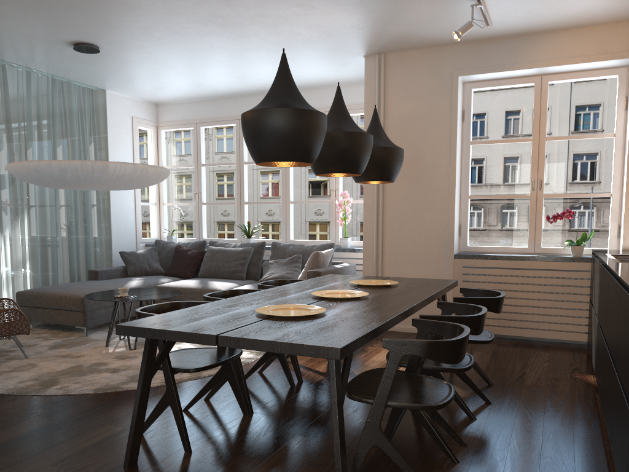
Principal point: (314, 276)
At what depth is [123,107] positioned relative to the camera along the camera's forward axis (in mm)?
7191

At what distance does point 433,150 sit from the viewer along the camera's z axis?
529 centimetres

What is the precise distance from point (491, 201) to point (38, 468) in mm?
55117

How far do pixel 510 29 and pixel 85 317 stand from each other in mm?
4731

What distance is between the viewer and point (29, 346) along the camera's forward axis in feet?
16.1

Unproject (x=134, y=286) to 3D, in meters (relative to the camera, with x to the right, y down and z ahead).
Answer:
(-1.97, 0.11, 5.96)

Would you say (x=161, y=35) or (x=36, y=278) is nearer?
(x=161, y=35)

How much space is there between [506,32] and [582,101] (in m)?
52.0

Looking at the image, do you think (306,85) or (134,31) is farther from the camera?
(306,85)

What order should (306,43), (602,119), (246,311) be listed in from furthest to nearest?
(602,119), (306,43), (246,311)

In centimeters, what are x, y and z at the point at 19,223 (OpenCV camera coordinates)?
(-319, -58, 588)

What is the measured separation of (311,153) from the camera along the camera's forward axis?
253 cm

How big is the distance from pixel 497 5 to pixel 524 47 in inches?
32.9

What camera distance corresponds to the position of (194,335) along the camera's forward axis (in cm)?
226

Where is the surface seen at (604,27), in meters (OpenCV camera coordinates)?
(2.46, -2.11, 4.61)

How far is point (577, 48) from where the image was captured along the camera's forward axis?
470 centimetres

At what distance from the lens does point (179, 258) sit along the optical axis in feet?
22.4

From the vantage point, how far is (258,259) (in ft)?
21.5

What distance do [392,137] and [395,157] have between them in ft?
6.03

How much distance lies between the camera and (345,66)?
5.84 metres

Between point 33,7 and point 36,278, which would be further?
point 36,278

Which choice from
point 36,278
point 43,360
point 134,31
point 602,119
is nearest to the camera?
point 43,360

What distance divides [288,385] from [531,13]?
349cm
